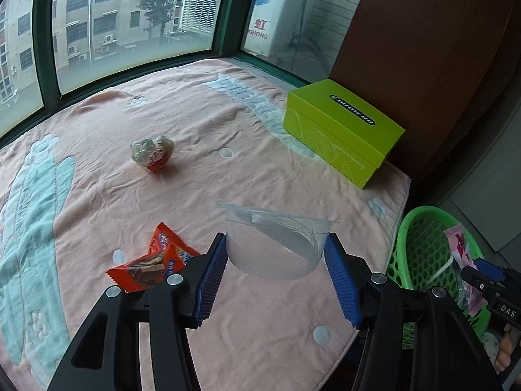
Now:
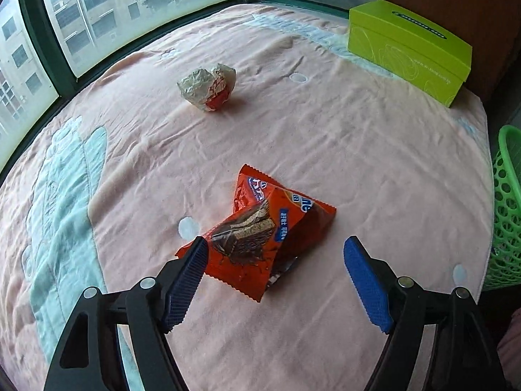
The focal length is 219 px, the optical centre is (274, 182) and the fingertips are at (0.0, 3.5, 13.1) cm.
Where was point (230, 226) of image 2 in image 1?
[140, 262]
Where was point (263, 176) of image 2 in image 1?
[171, 233]
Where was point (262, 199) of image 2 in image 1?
[163, 250]
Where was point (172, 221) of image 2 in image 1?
[109, 249]
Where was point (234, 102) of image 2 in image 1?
[169, 168]
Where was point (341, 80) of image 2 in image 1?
[261, 159]
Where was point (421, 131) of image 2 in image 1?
[317, 212]
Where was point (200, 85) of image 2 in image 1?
[144, 153]
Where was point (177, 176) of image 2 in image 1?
[118, 219]
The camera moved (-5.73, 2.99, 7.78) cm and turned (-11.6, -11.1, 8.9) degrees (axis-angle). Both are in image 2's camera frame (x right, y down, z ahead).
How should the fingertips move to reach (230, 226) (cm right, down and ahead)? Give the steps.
Same point in image 1: (140, 262)
Lens distortion: too large to triangulate
Depth by eye ~ 13.7 cm
Right of the camera = (x - centre x) * depth / focal length = (230 - 274) * 13.7 / 219 = -2.8 cm
Down from the camera = (y - centre y) * depth / focal length = (226 - 182) * 13.7 / 219 = 2.8 cm
From the fingertips = (right, down, depth) - fingertips = (-2.8, 2.8, 13.7) - (0.0, 3.5, 13.1) = (-2.8, -0.7, 0.6) cm
Between the fingers? maybe
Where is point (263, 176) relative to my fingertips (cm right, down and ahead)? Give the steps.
Same point in image 1: (171, 233)
Lens distortion: too large to triangulate
Depth by eye ~ 18.3 cm
Right of the camera = (x - centre x) * depth / focal length = (263 - 274) * 18.3 / 219 = -0.9 cm
Down from the camera = (y - centre y) * depth / focal length = (176 - 182) * 18.3 / 219 = -0.5 cm
From the fingertips = (right, down, depth) - fingertips = (-0.9, -0.5, 18.3) - (0.0, 3.5, 13.1) = (-0.9, -4.0, 5.2) cm
Between the fingers? no
